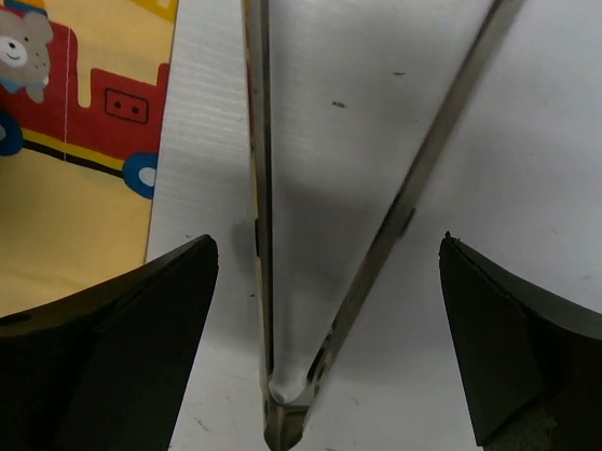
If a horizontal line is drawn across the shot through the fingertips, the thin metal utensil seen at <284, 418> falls below it.
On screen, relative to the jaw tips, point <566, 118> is higher.
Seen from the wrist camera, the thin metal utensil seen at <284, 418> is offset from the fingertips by 2.3 cm left.
